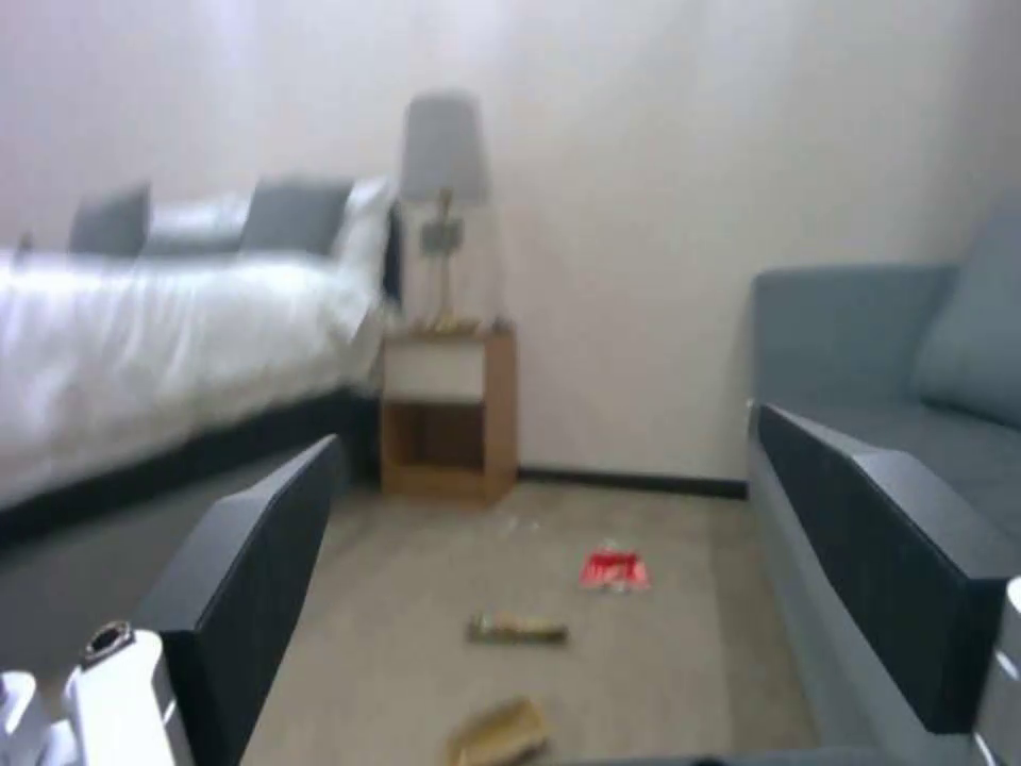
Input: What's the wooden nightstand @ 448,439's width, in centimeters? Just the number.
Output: 47.8
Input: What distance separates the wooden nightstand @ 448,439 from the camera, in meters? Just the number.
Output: 2.051
